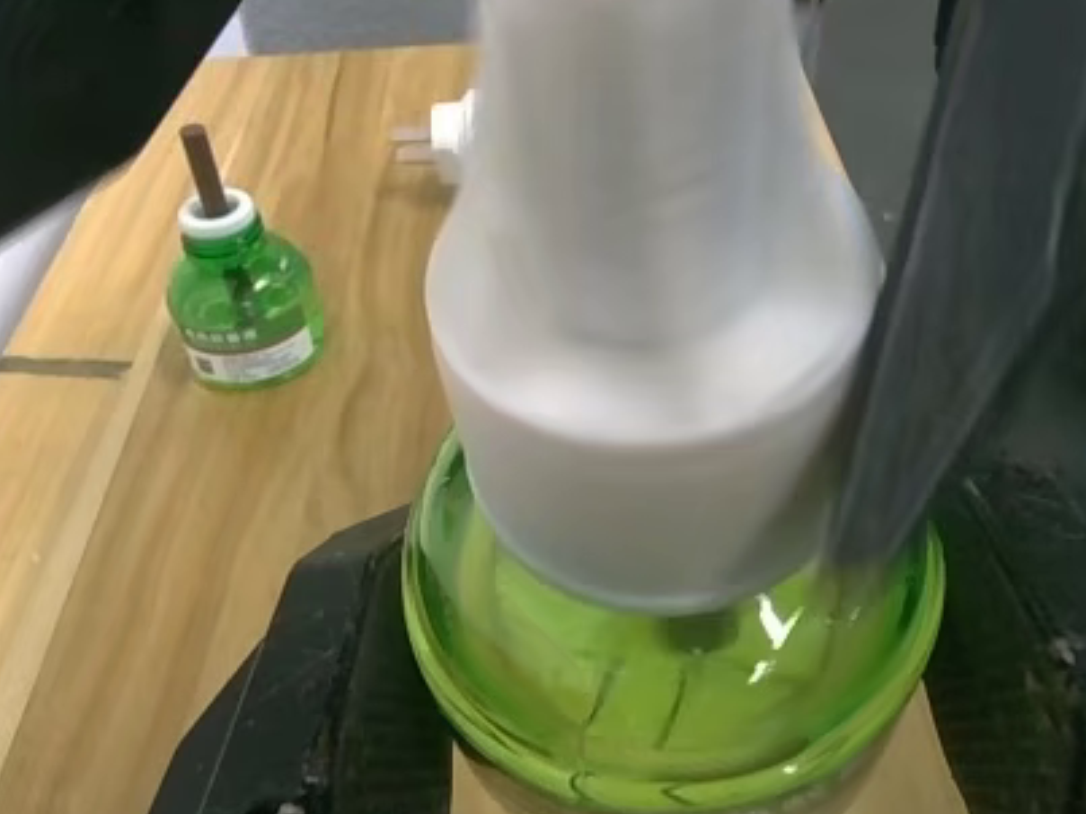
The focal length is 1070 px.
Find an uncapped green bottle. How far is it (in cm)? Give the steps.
Position in the image: (238, 292)
Edge pixels: (179, 256), (303, 256)
Size in the image = 303 - 179 = 124 px
True size: about 3.7 cm
Distance from the camera = focal length * true size / size in the image = 1070 * 3.7 / 124 = 31.9 cm
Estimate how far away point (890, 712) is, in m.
0.075
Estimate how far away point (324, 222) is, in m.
0.410
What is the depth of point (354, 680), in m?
0.071
